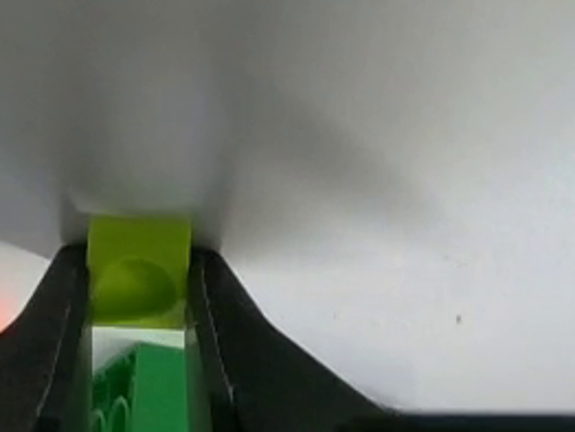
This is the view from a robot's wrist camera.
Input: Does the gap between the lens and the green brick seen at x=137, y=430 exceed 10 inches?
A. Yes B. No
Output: B
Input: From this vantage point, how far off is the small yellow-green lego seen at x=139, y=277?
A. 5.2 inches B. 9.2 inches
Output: A
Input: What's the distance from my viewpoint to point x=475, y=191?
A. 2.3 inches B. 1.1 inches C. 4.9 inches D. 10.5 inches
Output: C
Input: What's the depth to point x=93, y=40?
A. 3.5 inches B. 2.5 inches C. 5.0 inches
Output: A
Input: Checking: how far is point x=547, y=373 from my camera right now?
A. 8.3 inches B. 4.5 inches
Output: A
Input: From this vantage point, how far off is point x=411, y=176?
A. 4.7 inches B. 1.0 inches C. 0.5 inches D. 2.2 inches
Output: A
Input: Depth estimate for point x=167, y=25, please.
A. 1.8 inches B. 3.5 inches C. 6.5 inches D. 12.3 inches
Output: B
